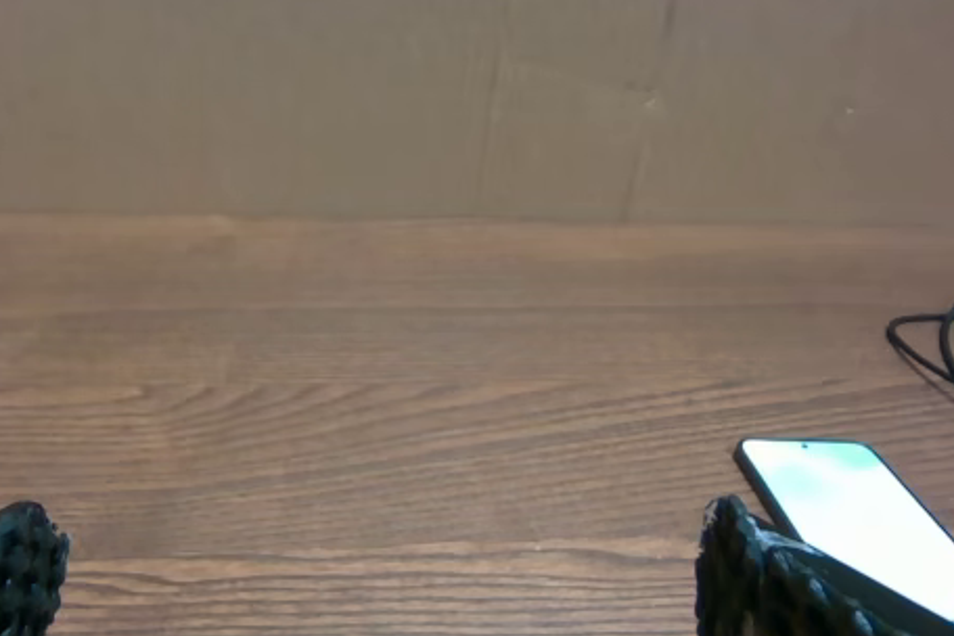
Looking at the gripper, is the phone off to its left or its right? right
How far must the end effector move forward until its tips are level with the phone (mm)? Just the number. 189
